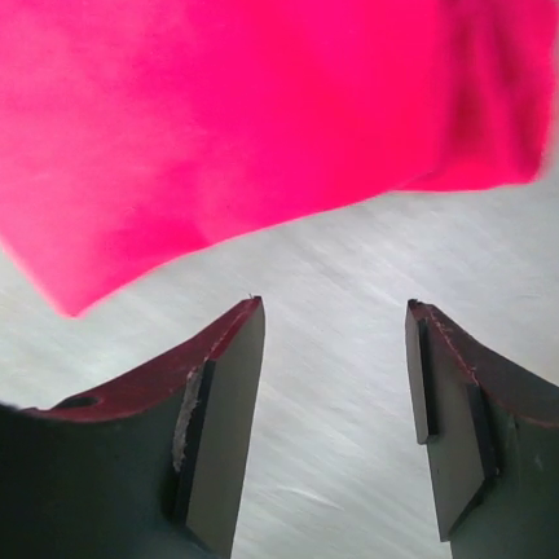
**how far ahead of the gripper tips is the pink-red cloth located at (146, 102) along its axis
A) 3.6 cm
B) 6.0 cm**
B

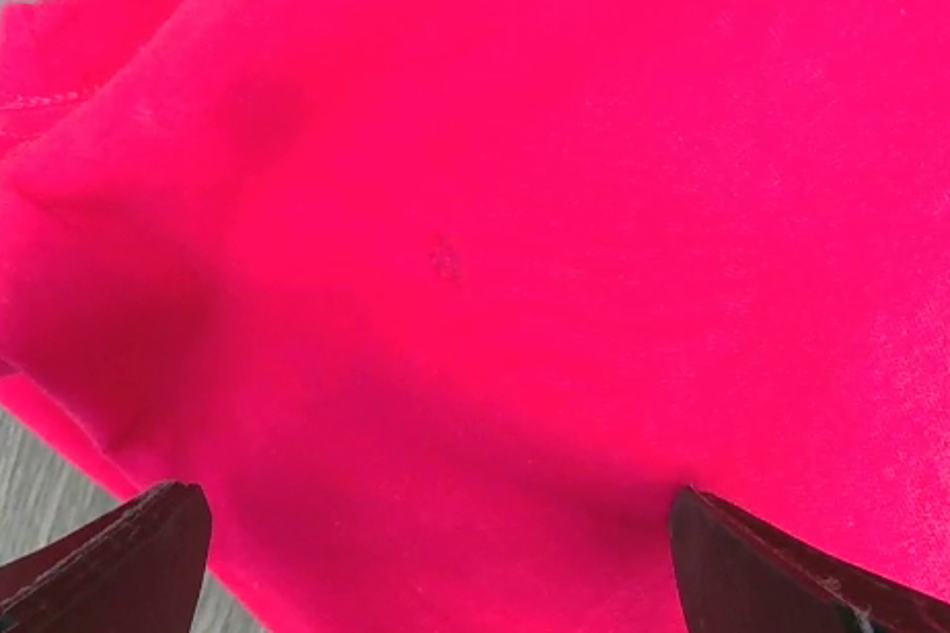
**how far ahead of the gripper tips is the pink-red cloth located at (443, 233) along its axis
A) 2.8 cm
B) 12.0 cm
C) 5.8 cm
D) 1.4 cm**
A

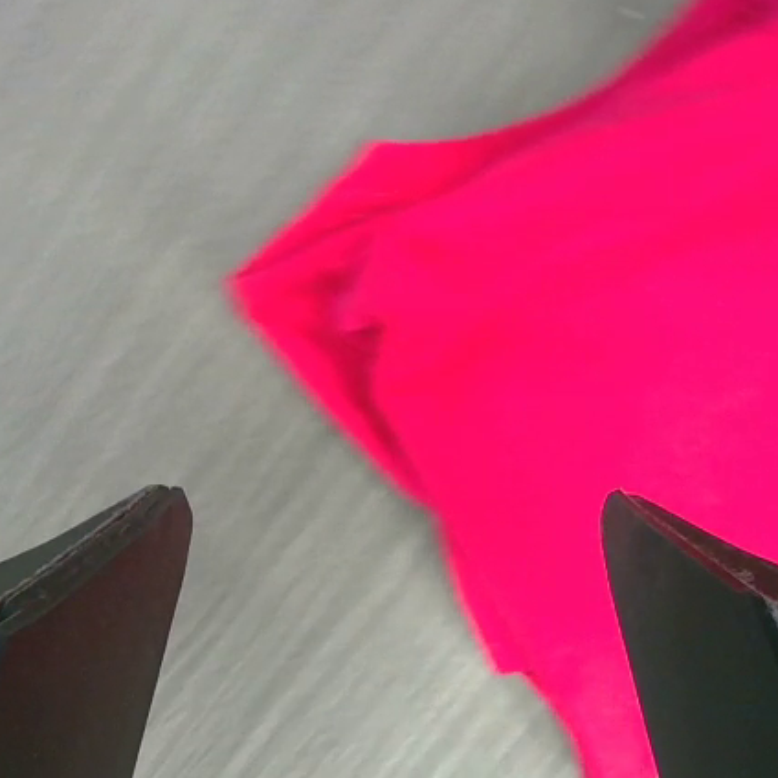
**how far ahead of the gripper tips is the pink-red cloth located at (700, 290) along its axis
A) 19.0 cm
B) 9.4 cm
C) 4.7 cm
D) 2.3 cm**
B

